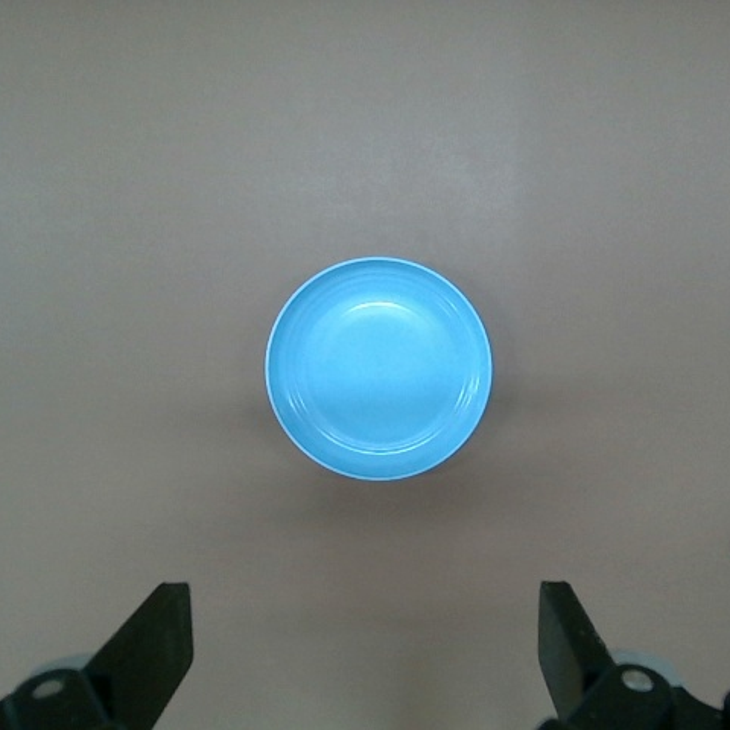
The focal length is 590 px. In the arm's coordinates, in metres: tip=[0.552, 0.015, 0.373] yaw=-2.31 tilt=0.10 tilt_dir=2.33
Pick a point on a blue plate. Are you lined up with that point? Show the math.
Blue plate: at (377, 361)
Going straight down, the gripper lands at: (396, 363)
Offset right in the image ~ -0.016 m
Offset up in the image ~ 0.003 m
Image right, in the arm's axes = (cos(yaw), sin(yaw)) = (cos(-2.31), sin(-2.31)) = (-0.674, -0.739)
Image up, in the arm's axes = (-sin(yaw), cos(yaw)) = (0.739, -0.674)
Move = offset right * image right + offset up * image up = -0.016 * (-0.674, -0.739) + 0.003 * (0.739, -0.674) = (0.013, 0.010) m
Target = tip + move = (0.552, 0.015) + (0.013, 0.010) = (0.565, 0.025) m
Length of the move = sqrt(0.013**2 + 0.010**2) = 0.016 m
Lined up (within 0.02 m)? 0.016 < 0.02, so yes
